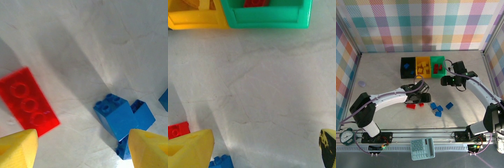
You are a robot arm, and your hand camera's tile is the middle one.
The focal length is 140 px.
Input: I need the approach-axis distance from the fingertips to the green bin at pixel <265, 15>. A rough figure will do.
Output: 6 inches
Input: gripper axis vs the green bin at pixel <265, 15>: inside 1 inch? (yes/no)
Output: No
